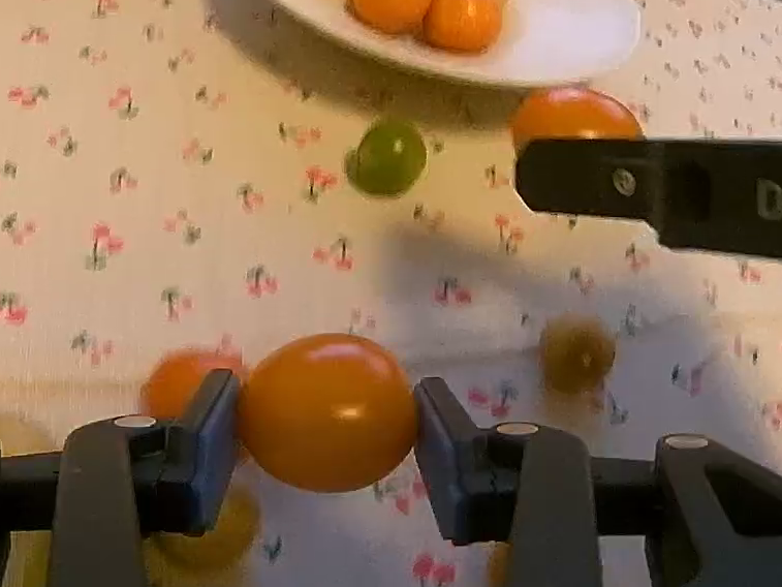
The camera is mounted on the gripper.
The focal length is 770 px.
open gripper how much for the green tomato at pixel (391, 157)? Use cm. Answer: 2.7 cm.
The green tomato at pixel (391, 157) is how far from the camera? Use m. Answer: 0.292 m.
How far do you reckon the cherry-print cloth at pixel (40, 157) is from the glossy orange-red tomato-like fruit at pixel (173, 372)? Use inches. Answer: 4.9 in.
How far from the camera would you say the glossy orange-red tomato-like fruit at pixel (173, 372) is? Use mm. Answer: 204 mm.
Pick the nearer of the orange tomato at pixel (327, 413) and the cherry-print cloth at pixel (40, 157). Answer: The orange tomato.
